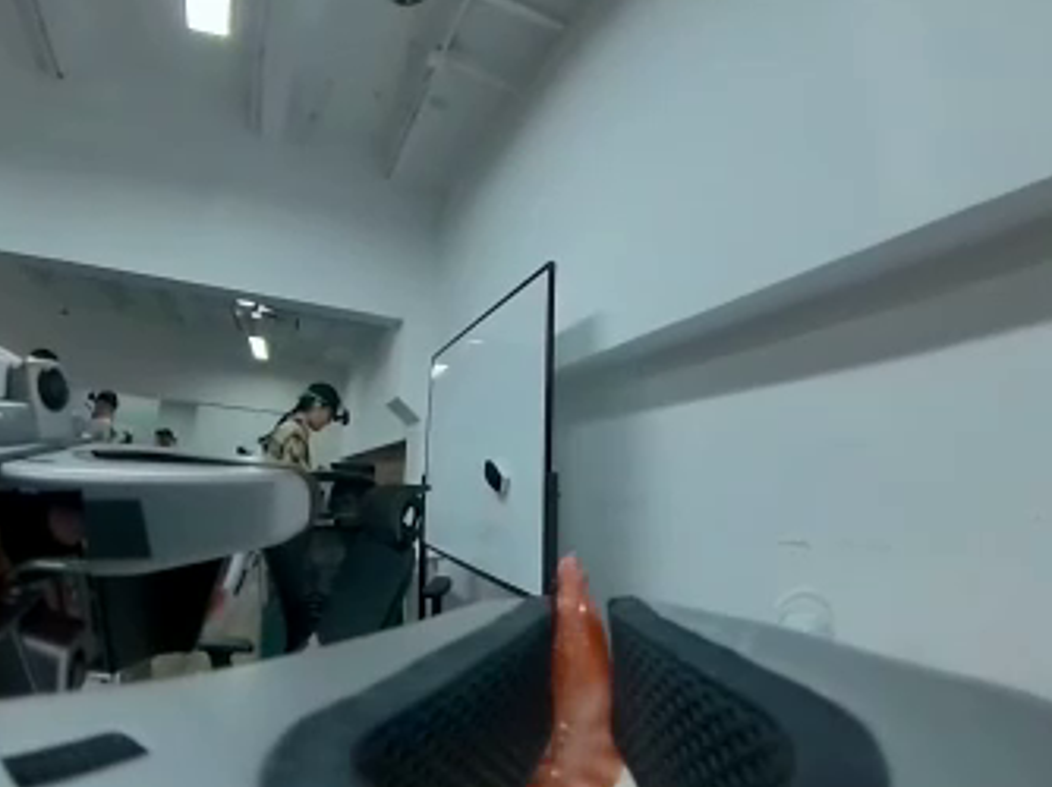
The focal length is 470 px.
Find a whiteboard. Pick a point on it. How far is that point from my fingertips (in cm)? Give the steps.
Where the fingertips would meet: at (552, 592), depth ≈ 10.7 cm
Whiteboard: at (496, 373), depth ≈ 155.6 cm
Ahead = object depth − fingertip depth = 155.6 − 10.7 = 144.9 cm
Right of the fingertips ≈ -27.8 cm
Down from the fingertips ≈ -4.2 cm
Straight-line distance = √(ahead² + right² + down²) = √(144.9² + (-27.8)² + (-4.2)²) = 147.6 cm
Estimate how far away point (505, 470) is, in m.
1.391
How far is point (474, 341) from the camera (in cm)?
182.1
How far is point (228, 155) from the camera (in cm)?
261.4
